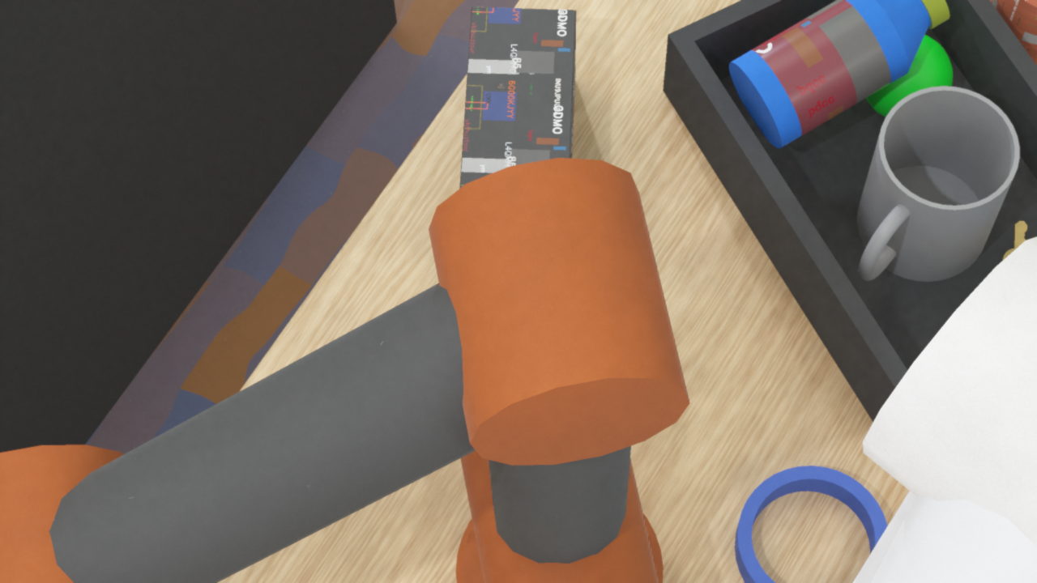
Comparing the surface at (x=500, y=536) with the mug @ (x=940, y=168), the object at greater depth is the mug @ (x=940, y=168).
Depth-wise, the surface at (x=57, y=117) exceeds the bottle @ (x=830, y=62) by 1.0 feet.
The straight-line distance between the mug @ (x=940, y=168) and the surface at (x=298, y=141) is 2.8 feet.
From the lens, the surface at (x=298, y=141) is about 7.0 feet away.
